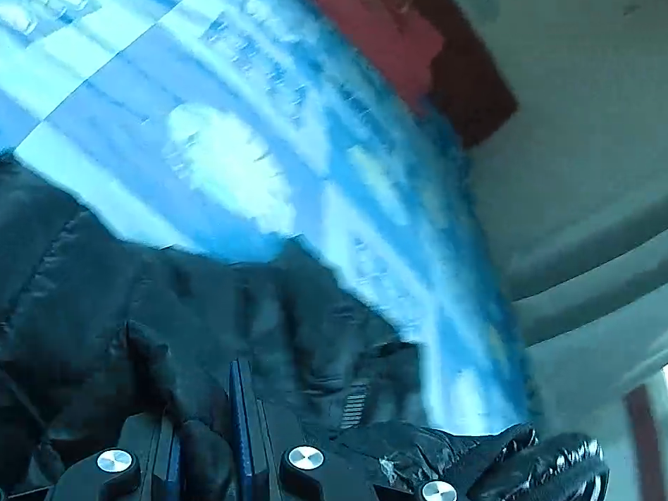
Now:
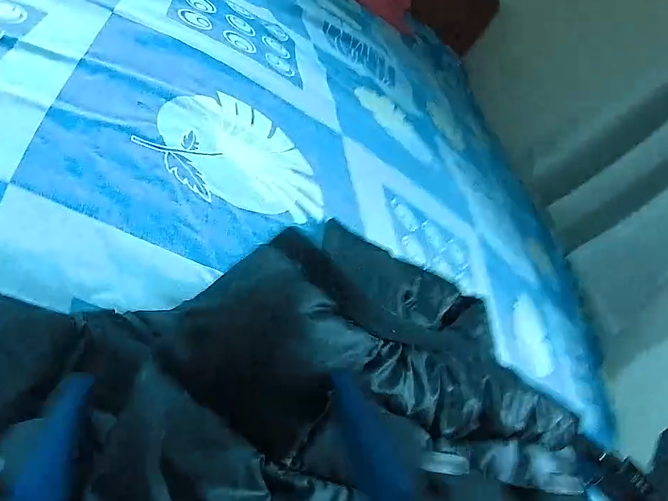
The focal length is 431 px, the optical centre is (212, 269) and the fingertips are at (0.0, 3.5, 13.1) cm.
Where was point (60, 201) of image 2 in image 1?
[78, 143]
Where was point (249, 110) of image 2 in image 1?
[248, 133]
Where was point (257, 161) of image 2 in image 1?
[242, 173]
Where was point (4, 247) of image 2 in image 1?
[26, 160]
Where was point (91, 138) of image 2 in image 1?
[112, 111]
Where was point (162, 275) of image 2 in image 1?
[139, 224]
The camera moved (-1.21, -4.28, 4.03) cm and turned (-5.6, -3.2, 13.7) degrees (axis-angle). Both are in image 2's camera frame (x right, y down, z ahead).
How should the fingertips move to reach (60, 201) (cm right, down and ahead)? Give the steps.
Same point in image 1: (78, 143)
Lens distortion: small
Without the rotation = (78, 143) rotated by (5.6, 3.2, -13.7) degrees = (69, 132)
Disparity in y = 132 − 201 = -69 px
Pixels from centre = 132 − 269 = -137 px
Depth = (focal length × move down − pixels from centre × move ahead) ÷ disparity = (431 × (-4.28) − (-137) × 4.03) ÷ (-69) = (-1844.68 − (-552.11)) ÷ (-69) = -1292.57 ÷ (-69) = 18.7 cm
Right of the camera ≈ -6.9 cm
Down from the camera ≈ -3.1 cm
From the fingertips = (right, down, depth) − fingertips = (-6.9, -3.1, 18.7) − (0.0, 3.5, 13.1) = (-6.9, -6.6, 5.6) cm
If I closed now, would that point be between the fingertips? no
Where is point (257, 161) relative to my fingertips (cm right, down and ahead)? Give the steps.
Same point in image 1: (242, 173)
Lens distortion: small
Without the rotation = (242, 173) rotated by (5.6, 3.2, -13.7) degrees = (238, 120)
Disparity in y = 120 − 161 = -41 px
Pixels from centre = 120 − 269 = -149 px
Depth = (focal length × move down − pixels from centre × move ahead) ÷ disparity = (431 × (-4.28) − (-149) × 4.03) ÷ (-41) = (-1844.68 − (-600.47)) ÷ (-41) = -1244.21 ÷ (-41) = 30.3 cm
Right of the camera ≈ 3.2 cm
Down from the camera ≈ -7.8 cm
From the fingertips = (right, down, depth) − fingertips = (3.2, -7.8, 30.3) − (0.0, 3.5, 13.1) = (3.2, -11.3, 17.2) cm
If I closed now, would that point be between the fingertips? no
